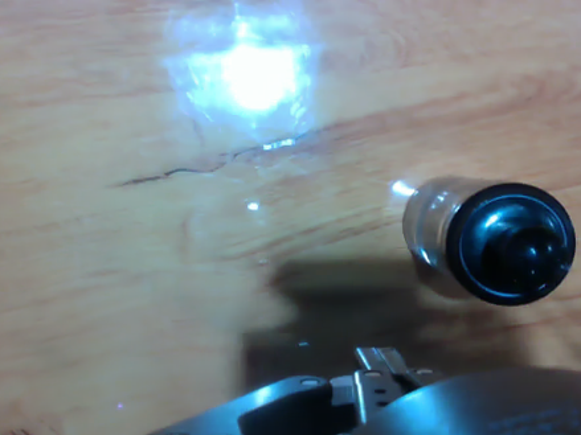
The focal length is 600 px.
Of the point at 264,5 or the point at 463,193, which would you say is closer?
the point at 463,193

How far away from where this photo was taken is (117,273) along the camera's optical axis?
421mm

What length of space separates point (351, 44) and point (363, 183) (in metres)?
0.095

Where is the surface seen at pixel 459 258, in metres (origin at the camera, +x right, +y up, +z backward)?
(0.089, -0.022, -0.316)

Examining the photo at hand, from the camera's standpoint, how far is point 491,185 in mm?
318

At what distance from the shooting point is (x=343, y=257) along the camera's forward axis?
1.401ft

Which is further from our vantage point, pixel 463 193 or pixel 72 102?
pixel 72 102

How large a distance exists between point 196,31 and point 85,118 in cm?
9.7

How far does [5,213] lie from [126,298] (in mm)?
101

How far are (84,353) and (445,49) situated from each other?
33.1 cm

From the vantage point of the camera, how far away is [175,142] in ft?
1.356

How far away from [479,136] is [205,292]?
0.728 ft

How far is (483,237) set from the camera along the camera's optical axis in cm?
30.7

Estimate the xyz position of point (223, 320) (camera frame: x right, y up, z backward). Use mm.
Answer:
(-49, -74, -428)

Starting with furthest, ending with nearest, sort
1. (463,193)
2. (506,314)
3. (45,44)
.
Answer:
1. (506,314)
2. (45,44)
3. (463,193)

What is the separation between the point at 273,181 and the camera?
419 millimetres

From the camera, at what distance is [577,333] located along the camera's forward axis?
1.448 feet

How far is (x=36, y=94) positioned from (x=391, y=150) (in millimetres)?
246

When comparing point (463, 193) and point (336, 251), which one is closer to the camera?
point (463, 193)

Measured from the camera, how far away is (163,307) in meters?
0.425

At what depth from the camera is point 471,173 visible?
1.394ft

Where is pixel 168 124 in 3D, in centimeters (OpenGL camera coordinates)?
(-8.4, 6.4, -41.2)

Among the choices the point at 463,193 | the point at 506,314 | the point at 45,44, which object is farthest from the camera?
the point at 506,314
